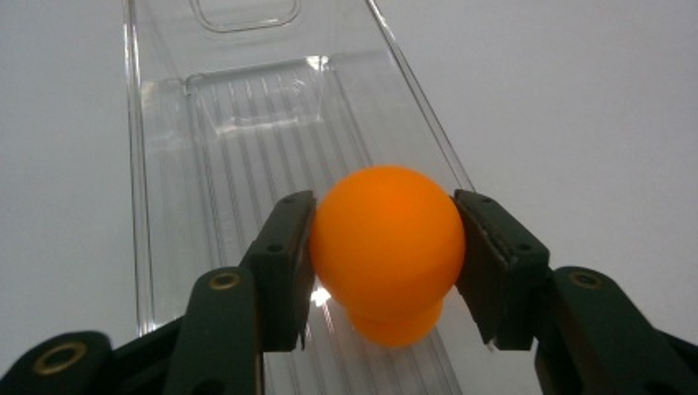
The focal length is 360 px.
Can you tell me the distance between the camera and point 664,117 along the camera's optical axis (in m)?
0.235

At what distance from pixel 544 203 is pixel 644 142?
91 mm

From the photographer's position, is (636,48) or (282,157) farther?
(636,48)

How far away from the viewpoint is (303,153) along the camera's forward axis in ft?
0.659

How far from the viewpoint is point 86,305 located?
0.159 meters

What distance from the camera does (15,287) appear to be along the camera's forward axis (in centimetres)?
16.0

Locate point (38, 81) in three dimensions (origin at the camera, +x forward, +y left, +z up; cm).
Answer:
(21.1, 18.5, 6.9)

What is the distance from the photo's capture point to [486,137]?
21.6cm

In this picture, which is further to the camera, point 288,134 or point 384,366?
point 288,134

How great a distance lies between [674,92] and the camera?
24.7cm

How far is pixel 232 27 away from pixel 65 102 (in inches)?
4.27

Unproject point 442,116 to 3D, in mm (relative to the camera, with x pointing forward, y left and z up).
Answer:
(221, -58, 51)

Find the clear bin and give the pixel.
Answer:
(165, 165)

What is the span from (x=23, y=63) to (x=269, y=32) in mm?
149

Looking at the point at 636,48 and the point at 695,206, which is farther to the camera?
the point at 636,48

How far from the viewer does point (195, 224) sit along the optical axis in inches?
6.97

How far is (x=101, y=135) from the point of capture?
198 mm

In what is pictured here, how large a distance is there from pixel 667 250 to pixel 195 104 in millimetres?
275
